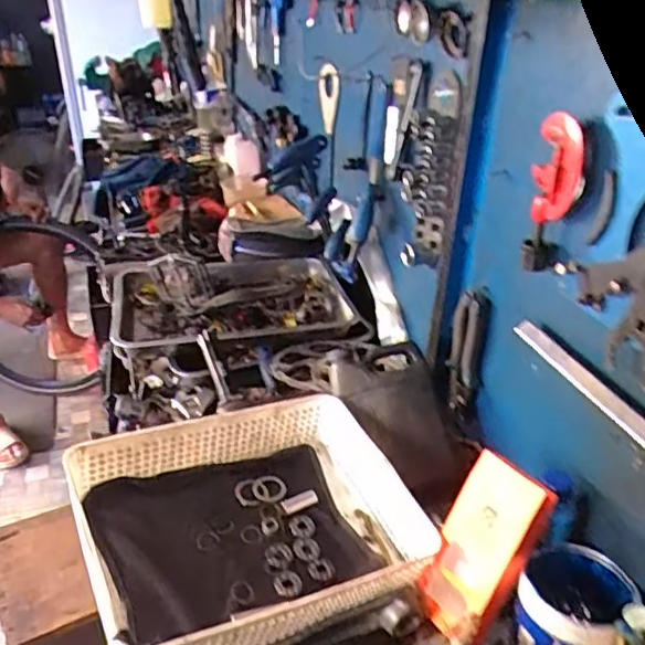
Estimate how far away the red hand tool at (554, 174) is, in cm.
59.6
